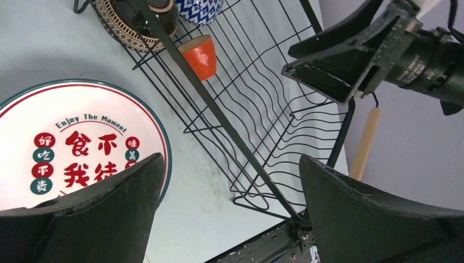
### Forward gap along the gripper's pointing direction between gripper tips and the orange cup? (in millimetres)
approximately 218 millimetres

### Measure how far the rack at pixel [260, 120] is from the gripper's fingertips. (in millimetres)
approximately 371 millimetres

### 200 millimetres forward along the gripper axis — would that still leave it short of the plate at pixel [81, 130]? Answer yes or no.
no

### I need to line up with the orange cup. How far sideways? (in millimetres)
48 millimetres left

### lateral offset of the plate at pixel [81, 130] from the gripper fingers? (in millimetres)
182 millimetres left

